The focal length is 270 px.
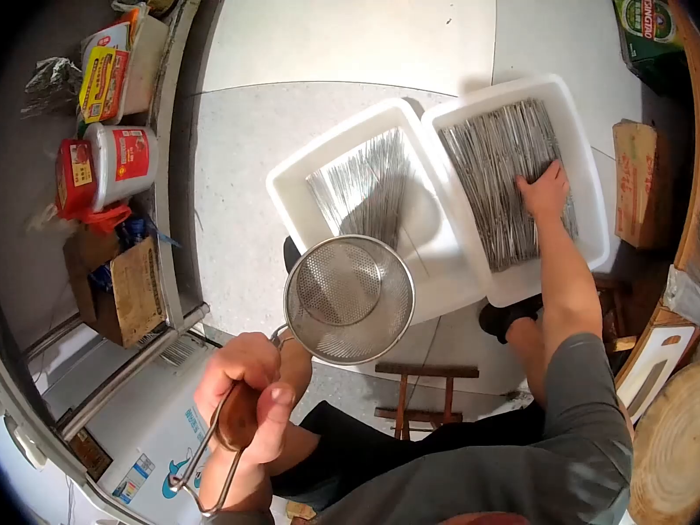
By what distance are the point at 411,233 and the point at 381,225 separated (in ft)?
0.230

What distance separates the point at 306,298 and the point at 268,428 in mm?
316

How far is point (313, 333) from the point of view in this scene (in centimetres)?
44.9

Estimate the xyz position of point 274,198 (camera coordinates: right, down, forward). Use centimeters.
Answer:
(-15.3, -12.9, 51.7)

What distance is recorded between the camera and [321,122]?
1.809 feet

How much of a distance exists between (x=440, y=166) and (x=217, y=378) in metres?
0.436

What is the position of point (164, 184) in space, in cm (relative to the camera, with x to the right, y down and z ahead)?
(-48.7, -20.5, 56.0)

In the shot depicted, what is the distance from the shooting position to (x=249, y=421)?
5.51 inches

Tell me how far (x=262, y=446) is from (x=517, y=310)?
22.92 inches

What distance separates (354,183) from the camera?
0.591m

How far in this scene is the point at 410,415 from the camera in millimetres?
768

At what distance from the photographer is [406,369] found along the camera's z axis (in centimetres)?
73.7

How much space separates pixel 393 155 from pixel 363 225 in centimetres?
17.3

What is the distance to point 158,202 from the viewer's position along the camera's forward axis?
1.822 ft

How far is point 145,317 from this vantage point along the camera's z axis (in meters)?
0.584

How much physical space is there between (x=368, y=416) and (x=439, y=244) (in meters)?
0.666

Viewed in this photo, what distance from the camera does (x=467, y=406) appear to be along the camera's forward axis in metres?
0.771

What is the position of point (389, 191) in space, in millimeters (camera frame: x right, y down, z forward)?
(85, -157, 573)
